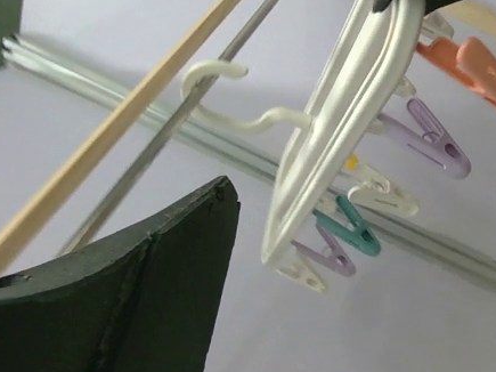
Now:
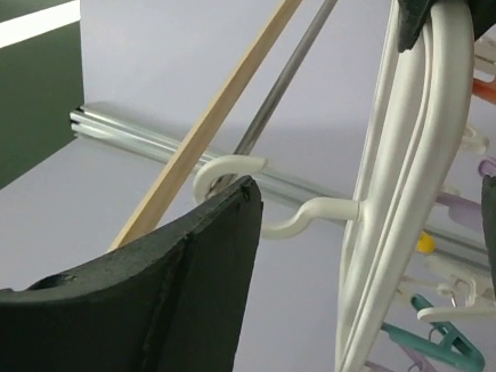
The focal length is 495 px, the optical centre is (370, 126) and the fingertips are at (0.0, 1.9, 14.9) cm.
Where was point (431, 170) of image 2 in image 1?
[377, 98]
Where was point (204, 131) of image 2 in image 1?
[160, 77]
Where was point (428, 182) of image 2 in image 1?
[373, 105]
